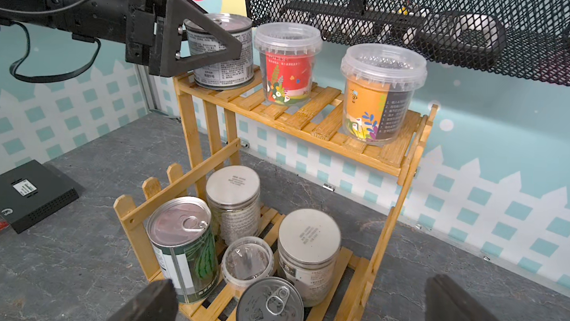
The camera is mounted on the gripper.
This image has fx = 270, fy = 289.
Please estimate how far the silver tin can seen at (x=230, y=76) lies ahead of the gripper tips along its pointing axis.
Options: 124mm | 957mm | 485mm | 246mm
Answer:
246mm
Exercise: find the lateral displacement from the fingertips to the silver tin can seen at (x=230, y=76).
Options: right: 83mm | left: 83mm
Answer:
left: 83mm
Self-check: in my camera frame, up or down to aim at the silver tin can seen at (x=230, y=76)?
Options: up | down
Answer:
up
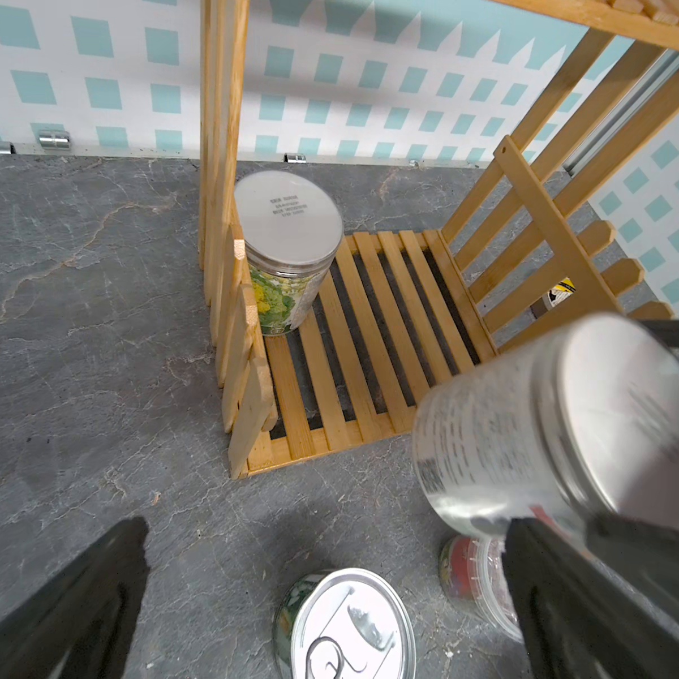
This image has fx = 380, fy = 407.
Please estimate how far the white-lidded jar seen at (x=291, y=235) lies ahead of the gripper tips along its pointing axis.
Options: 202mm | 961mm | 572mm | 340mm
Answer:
202mm
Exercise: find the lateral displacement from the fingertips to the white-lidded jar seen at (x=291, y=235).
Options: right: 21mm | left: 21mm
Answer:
left: 21mm
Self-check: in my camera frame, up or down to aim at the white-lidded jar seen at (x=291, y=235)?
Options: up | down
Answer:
up
